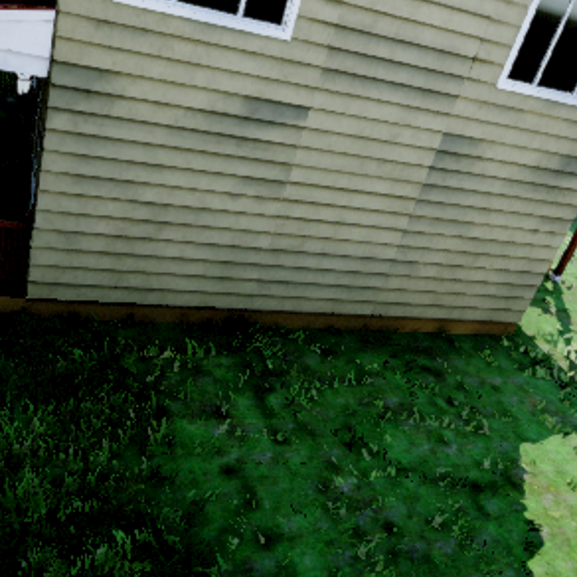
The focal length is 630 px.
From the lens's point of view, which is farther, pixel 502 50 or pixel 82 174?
pixel 502 50

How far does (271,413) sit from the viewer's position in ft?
25.5

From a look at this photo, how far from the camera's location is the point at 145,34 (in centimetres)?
651

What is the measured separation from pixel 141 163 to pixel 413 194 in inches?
150

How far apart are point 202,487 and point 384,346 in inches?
164

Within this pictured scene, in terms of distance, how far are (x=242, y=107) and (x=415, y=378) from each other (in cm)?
463

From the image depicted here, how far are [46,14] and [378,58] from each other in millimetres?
3812

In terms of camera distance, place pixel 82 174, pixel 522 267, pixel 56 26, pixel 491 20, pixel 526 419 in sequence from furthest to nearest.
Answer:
pixel 522 267, pixel 526 419, pixel 491 20, pixel 82 174, pixel 56 26

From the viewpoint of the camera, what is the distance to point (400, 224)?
29.8 ft

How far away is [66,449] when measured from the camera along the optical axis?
21.0 ft

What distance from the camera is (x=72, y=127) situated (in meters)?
6.80

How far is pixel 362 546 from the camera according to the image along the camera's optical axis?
6440 mm

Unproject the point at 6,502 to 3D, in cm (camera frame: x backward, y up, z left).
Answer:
(-573, -191, 254)

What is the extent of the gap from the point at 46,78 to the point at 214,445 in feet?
15.1

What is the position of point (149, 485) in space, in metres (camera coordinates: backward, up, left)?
(-6.37, -1.93, 1.39)

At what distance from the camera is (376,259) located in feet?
30.6

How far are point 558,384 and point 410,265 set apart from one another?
3.15m

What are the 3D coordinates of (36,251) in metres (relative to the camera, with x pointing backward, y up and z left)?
(-7.50, 0.45, 3.05)

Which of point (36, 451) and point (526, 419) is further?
point (526, 419)

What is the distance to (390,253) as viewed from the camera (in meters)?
9.34

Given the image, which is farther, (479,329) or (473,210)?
(479,329)

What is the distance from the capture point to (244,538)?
6185 mm

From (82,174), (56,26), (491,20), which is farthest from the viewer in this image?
(491,20)
